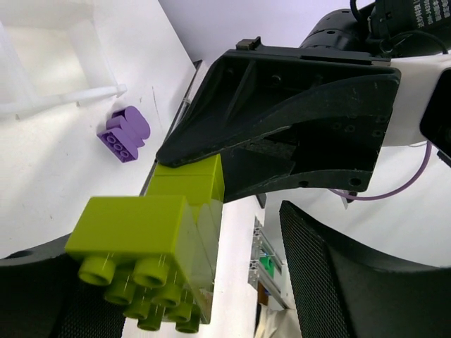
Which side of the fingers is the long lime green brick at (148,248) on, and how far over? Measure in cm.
Left: 1.3 cm

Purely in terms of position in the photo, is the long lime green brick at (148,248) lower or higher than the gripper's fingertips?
Lower

